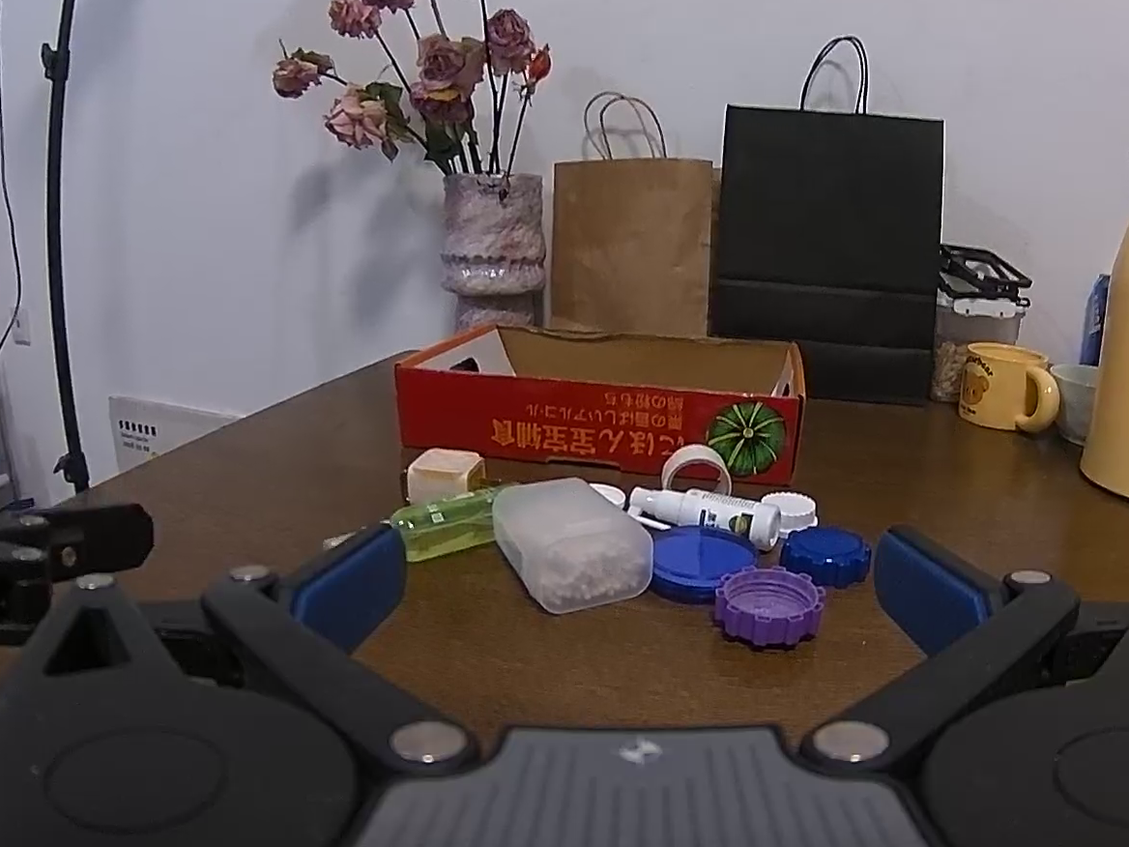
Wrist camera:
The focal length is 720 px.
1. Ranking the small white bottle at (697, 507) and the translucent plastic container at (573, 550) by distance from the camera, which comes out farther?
The small white bottle, I'd say.
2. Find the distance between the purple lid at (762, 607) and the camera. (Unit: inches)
It's about 12.8in away.
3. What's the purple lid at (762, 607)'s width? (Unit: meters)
Maybe 0.052m.
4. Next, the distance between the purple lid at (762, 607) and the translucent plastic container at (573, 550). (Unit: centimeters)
About 9.7cm, straight-line.
